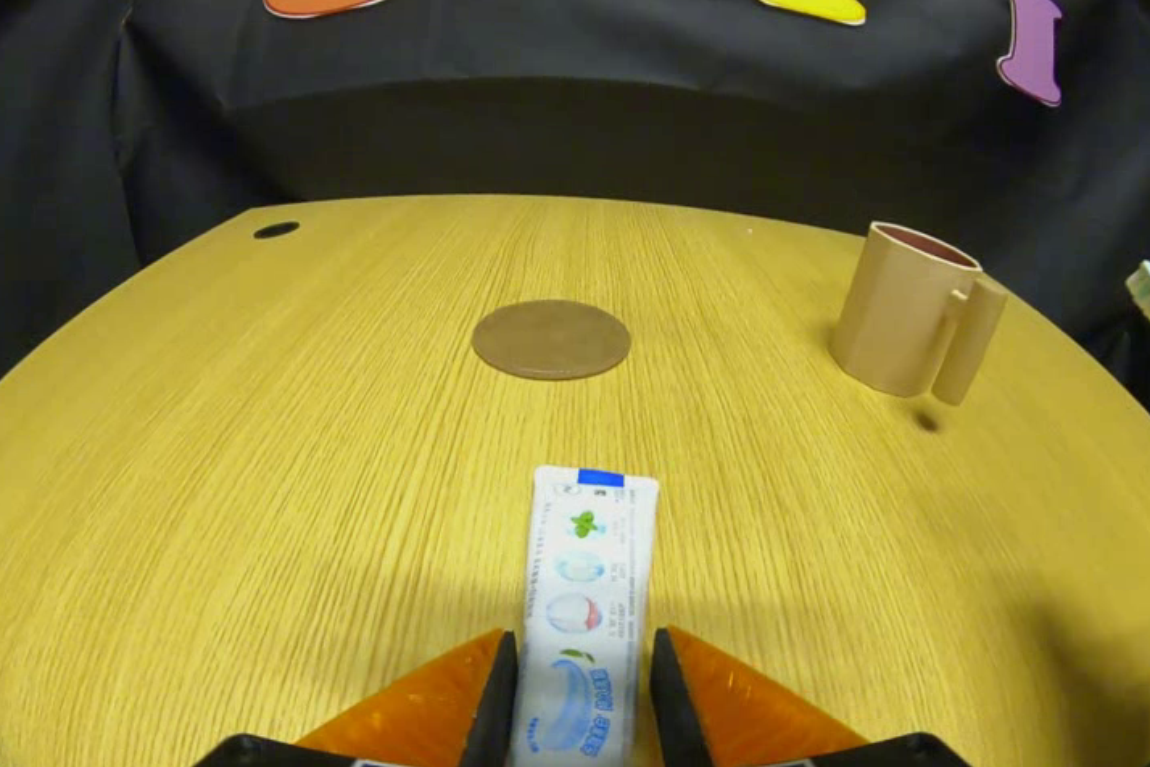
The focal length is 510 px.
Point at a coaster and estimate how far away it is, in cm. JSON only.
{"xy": [551, 339], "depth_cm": 28.5}
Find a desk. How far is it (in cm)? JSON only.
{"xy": [211, 487], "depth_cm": 17.4}
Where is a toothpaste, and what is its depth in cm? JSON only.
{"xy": [577, 648], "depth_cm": 12.3}
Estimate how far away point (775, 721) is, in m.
0.090
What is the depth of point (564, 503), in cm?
14.9
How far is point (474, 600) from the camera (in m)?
0.155
